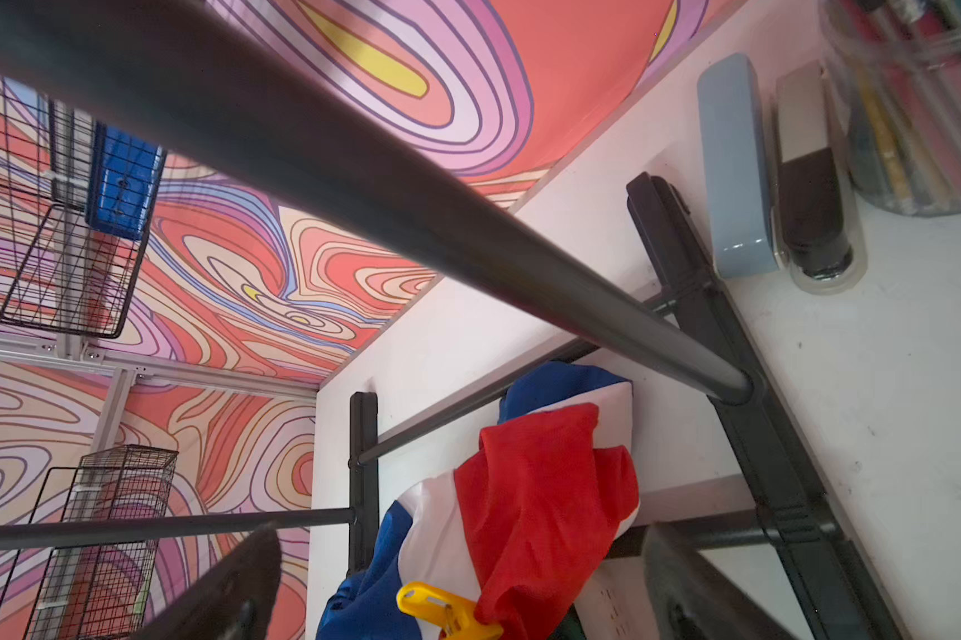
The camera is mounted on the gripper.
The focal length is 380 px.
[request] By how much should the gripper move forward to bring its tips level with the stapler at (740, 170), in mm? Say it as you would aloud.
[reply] Two hundred twenty-six millimetres.
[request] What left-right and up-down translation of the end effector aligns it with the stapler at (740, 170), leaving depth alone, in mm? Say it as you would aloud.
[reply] Right: one hundred ninety-five millimetres; up: sixty-four millimetres.
